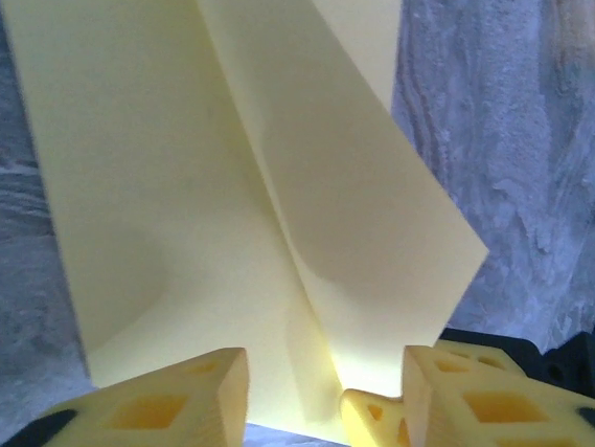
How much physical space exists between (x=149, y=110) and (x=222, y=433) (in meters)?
0.066

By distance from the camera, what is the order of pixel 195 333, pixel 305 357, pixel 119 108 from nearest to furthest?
1. pixel 119 108
2. pixel 195 333
3. pixel 305 357

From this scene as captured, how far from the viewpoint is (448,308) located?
149 millimetres

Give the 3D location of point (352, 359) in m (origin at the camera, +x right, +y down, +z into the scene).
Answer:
(0.021, 0.051, 0.155)

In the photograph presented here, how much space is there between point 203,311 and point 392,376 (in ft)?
0.269

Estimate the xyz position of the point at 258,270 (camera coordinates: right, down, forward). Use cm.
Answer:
(-1.1, 1.4, 12.2)

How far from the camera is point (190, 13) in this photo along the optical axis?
89mm

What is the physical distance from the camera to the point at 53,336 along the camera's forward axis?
9.2 cm

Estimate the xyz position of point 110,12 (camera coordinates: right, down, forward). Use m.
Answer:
(-0.036, -0.041, 0.080)

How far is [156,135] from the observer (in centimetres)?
9.2

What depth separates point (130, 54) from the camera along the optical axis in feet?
0.276

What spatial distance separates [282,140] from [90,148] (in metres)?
0.048

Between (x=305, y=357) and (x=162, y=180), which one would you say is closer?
(x=162, y=180)

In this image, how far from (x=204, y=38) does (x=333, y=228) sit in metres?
0.068

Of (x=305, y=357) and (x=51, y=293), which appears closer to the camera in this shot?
(x=51, y=293)

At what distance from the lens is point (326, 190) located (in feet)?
0.418

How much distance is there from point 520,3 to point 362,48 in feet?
0.324

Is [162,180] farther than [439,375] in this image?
Yes

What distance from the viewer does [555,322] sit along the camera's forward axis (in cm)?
34.5

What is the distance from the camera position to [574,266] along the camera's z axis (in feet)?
1.099

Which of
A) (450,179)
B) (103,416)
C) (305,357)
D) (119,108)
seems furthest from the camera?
(450,179)

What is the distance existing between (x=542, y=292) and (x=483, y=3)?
229mm

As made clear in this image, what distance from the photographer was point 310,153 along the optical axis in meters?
0.120
